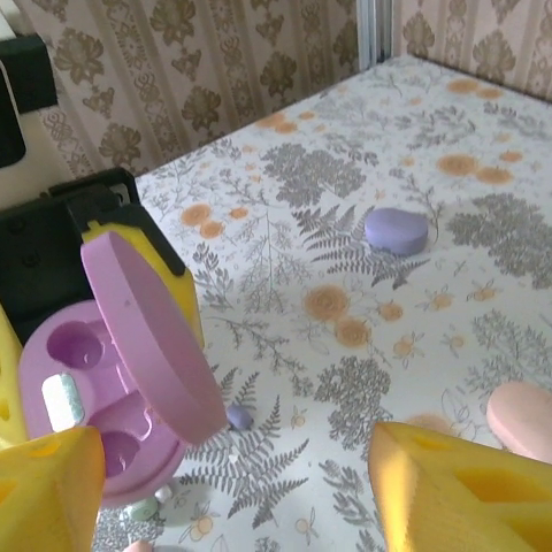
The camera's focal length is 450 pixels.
**In a copy of this image mirrored left-to-right, is the raised lid at (x=153, y=339) to the left or right of the purple earbud at (x=238, y=416)?**
right

**Suppose the pink case at (x=538, y=422) moved straight down the image without any sideways drift. Would it end up in the right half of the frame?**
yes

**From the camera's view, does putting your hand on the left side of the raised lid at (x=153, y=339) and pushing move the raised lid at (x=153, y=339) toward the purple earbud at (x=238, y=416)?**
yes

